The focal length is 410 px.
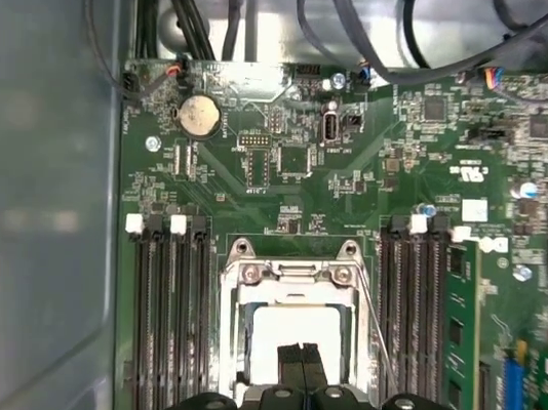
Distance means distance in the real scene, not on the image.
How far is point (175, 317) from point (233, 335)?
30 mm

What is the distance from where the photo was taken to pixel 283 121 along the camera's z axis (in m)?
0.210

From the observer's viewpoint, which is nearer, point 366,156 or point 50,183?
point 50,183

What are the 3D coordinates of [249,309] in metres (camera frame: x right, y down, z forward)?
(-0.012, 0.052, 0.204)

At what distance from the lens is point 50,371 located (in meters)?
0.147

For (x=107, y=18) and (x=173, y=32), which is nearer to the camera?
(x=107, y=18)

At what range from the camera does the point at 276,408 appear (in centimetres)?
10.1

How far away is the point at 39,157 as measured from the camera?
136 mm

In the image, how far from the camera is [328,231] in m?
0.210

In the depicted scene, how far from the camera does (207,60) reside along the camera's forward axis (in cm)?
20.9

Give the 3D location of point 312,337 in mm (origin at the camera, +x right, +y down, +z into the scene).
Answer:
(19, 65, 200)

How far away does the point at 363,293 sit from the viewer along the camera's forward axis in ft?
0.679

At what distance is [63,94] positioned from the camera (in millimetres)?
151

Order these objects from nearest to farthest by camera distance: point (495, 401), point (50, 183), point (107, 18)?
point (50, 183) → point (107, 18) → point (495, 401)

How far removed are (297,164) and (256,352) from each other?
0.314 feet

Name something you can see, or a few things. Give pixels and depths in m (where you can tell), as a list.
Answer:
- thin wire lever (377,324)
- green motherboard (259,183): 0.209 m

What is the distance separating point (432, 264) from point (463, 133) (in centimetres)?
7.1

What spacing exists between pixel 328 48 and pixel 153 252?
0.475 ft
